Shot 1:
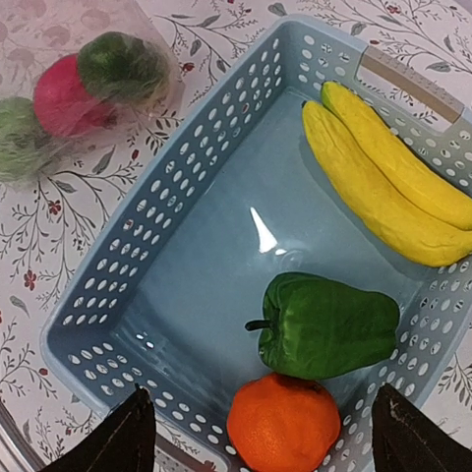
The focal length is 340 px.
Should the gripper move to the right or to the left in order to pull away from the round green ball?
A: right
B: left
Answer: A
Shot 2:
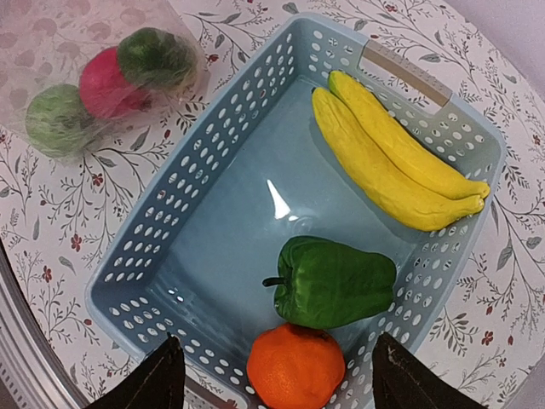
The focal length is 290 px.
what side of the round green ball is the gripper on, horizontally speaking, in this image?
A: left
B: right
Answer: B
